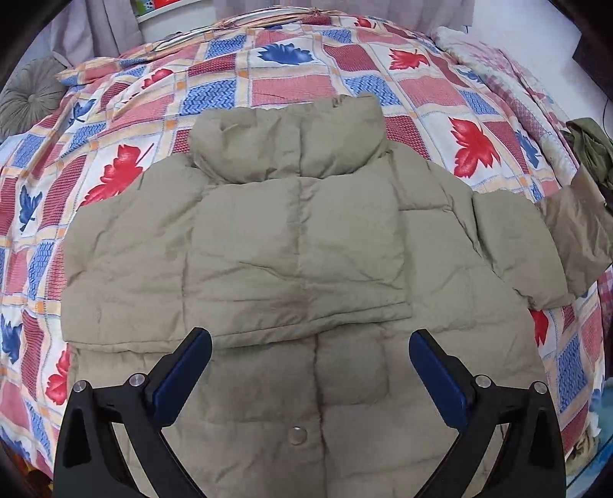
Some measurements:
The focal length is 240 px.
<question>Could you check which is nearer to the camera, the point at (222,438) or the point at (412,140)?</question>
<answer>point at (222,438)</answer>
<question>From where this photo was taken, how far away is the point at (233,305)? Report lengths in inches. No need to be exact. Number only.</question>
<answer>7</answer>
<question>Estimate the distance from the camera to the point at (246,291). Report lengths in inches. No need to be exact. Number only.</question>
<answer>7</answer>
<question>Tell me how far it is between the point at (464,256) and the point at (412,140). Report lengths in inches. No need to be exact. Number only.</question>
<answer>8</answer>
